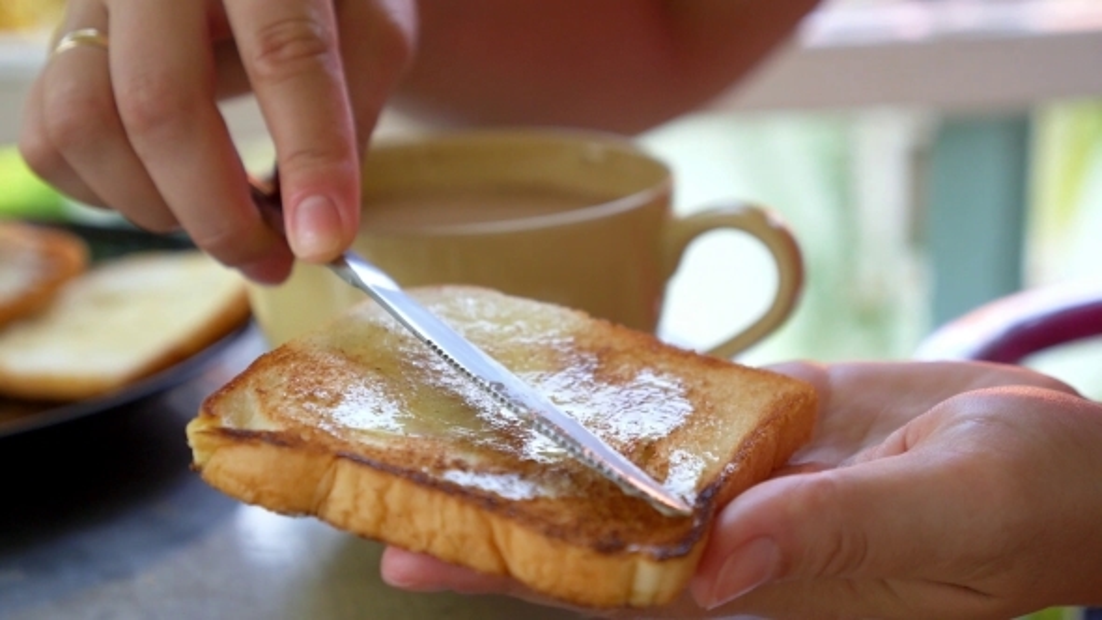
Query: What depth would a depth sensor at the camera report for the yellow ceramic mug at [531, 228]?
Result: 15.9 in
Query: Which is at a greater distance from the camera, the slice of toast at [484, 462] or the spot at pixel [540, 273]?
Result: the spot at pixel [540, 273]
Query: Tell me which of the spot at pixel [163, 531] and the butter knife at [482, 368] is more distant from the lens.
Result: the spot at pixel [163, 531]
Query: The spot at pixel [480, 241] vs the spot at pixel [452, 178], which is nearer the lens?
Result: the spot at pixel [480, 241]
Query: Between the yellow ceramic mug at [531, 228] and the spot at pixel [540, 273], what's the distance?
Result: 0.5 in
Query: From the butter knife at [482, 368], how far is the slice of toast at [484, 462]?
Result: 0.8 in
